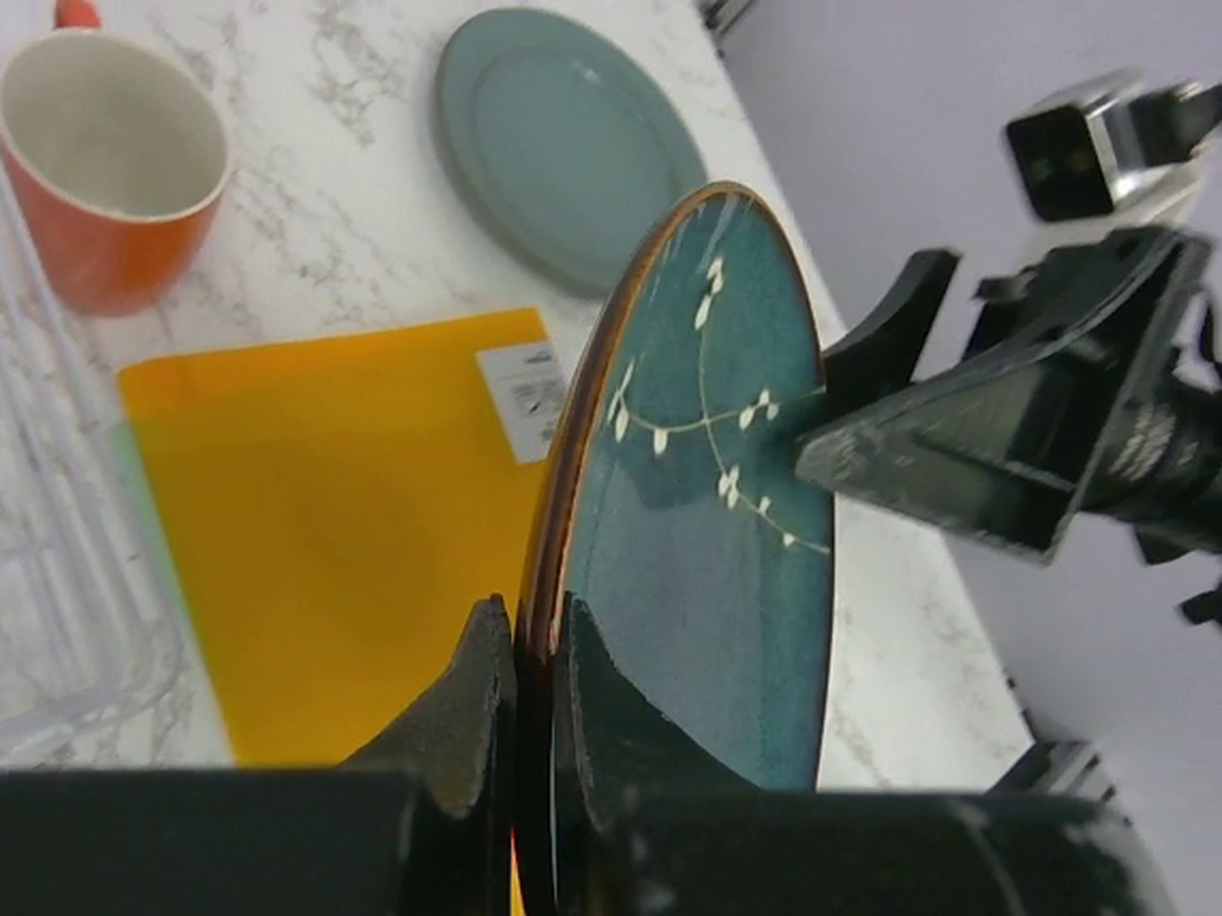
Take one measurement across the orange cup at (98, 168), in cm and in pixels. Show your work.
Actual size ≈ 8.3 cm
Edge pixels: (17, 200), (221, 122)
Size in pixels = √((221 − 17)² + (200 − 122)²) = 218 px
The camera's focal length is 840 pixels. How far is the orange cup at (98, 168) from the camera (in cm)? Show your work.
Distance = focal length × actual size ÷ size in pixels = 840 × 8.3 ÷ 218 = 32.0 cm
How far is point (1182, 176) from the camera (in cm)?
27.0
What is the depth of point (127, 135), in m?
0.351
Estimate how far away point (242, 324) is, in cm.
42.7
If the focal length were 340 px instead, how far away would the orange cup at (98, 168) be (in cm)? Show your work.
Distance = focal length × actual size ÷ size in pixels = 340 × 8.3 ÷ 218 = 12.9 cm
